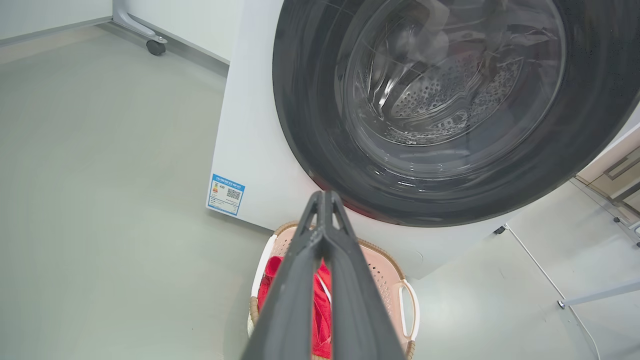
- the label at [225, 193] width across: 0.072 m
- the label at [225, 193] z-depth: 0.545 m
